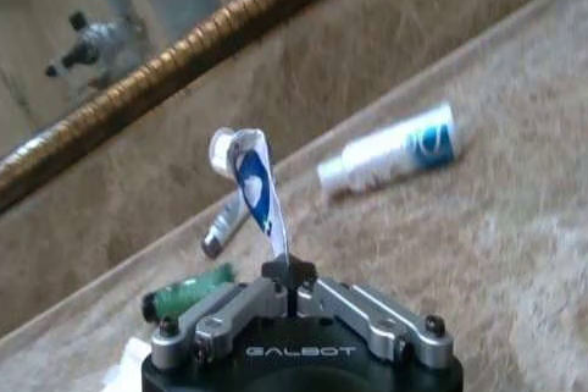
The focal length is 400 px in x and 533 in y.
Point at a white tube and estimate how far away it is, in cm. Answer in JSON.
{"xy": [422, 142], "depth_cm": 37.5}
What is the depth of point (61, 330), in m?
0.534
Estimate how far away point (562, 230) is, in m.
0.272
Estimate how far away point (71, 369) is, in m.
0.454
